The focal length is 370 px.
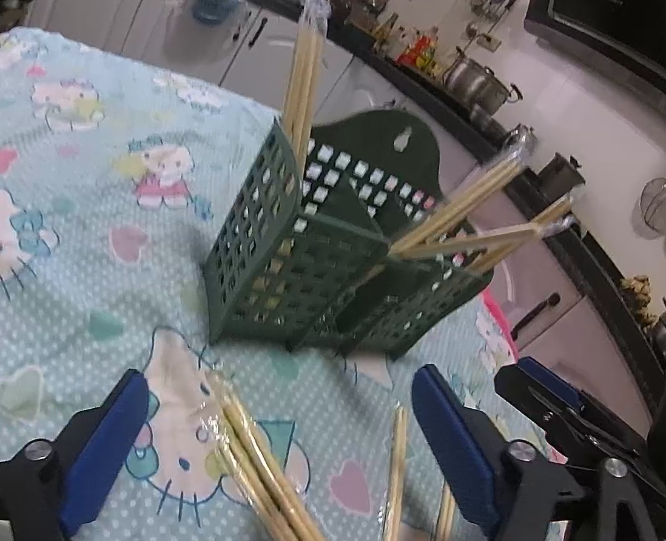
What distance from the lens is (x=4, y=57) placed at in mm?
262

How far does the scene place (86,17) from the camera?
0.86 meters

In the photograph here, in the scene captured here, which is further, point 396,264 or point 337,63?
point 337,63

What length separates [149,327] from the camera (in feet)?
0.64

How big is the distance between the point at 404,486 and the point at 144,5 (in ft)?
4.73

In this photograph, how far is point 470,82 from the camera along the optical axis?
3.678 ft

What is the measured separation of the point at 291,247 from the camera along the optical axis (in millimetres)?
184

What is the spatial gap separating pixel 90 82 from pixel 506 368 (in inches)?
19.31

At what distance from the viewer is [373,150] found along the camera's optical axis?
24.1 cm

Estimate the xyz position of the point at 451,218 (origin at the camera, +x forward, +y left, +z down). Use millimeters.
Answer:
(237, -79, -34)

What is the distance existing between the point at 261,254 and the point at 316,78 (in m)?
0.11

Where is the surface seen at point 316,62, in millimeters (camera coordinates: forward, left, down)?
(190, 6, -118)

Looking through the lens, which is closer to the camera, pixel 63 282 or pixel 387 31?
pixel 63 282

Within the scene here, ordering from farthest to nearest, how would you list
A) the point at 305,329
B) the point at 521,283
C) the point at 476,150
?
the point at 476,150, the point at 521,283, the point at 305,329

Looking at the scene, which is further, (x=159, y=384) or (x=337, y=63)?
(x=337, y=63)

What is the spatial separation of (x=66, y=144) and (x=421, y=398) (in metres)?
0.33

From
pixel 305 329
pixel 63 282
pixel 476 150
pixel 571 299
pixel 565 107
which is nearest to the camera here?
pixel 63 282

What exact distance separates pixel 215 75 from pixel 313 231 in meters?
1.33

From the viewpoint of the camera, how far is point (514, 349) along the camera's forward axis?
0.50 metres

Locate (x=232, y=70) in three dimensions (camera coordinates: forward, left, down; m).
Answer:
(1.223, 0.352, -0.757)

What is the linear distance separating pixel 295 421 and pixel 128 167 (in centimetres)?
24.3

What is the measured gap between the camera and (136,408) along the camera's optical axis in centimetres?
9.6

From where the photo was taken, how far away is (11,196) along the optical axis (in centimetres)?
18.3
